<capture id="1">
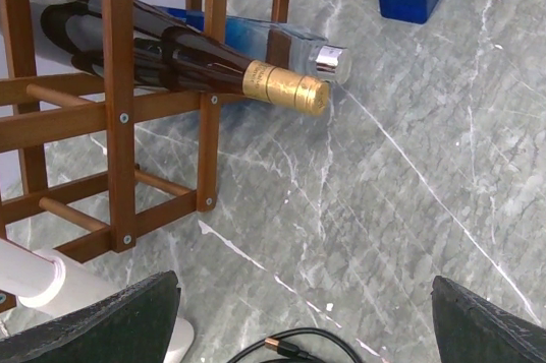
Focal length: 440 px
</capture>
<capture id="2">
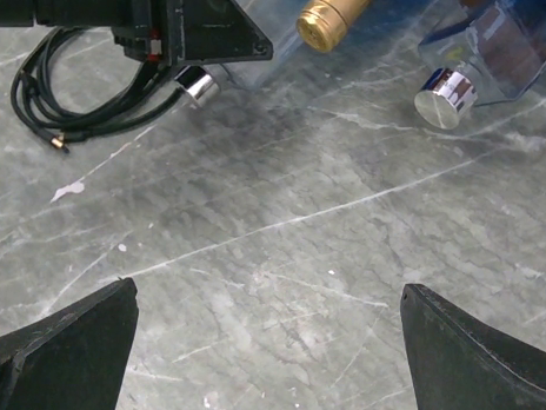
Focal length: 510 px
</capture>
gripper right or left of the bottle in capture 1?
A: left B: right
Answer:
B: right
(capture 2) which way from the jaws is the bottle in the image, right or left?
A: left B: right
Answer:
B: right
